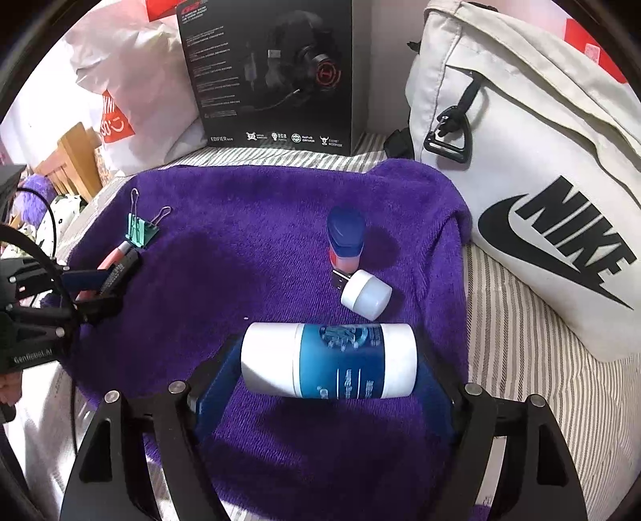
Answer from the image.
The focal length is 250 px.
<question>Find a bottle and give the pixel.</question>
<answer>(333, 361)</answer>
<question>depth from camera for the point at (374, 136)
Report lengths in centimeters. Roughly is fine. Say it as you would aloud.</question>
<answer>twenty-nine centimetres</answer>
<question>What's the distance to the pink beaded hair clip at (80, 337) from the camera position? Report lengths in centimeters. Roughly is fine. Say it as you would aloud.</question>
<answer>no pink beaded hair clip visible</answer>
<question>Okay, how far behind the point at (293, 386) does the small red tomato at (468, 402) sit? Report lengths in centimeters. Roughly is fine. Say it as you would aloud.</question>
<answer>small red tomato not found</answer>
